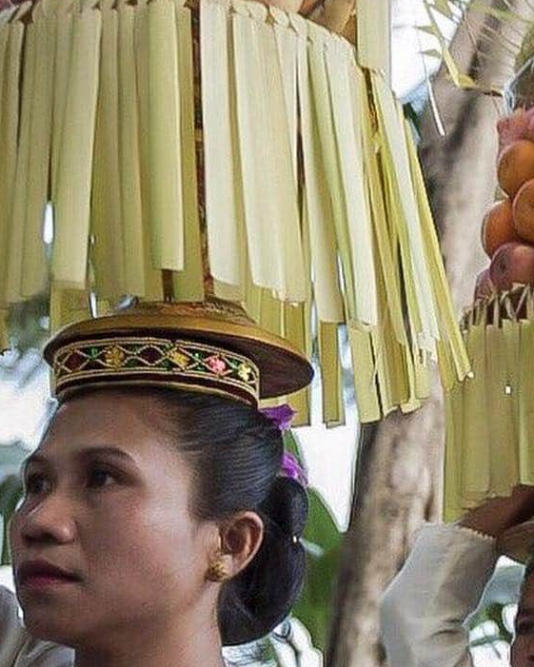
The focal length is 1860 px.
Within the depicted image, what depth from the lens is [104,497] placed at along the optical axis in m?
1.39

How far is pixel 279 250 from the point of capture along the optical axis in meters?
1.32

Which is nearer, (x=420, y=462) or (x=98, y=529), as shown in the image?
(x=98, y=529)

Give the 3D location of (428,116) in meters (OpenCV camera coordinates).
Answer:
(0.31, -0.42, 3.59)

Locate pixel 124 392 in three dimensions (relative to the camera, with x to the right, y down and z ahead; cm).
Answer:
(-11, 5, 143)

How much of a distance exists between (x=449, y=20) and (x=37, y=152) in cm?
124

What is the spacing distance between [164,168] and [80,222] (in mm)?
72

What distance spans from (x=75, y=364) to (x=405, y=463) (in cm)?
200

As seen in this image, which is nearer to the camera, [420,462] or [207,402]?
[207,402]

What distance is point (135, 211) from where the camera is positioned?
1.31 meters

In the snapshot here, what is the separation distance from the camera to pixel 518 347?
204 cm

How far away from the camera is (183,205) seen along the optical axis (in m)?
1.34

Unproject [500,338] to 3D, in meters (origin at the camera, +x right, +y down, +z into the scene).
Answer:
(0.26, 0.01, 2.07)

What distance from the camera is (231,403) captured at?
145cm

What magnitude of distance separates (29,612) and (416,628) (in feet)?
3.28

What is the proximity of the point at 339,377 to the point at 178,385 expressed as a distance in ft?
0.56

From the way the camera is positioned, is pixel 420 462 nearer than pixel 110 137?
No

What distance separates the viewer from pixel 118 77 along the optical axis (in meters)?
1.35

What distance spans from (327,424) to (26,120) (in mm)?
378

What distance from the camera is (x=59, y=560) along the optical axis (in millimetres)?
1361

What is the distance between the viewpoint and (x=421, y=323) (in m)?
1.41
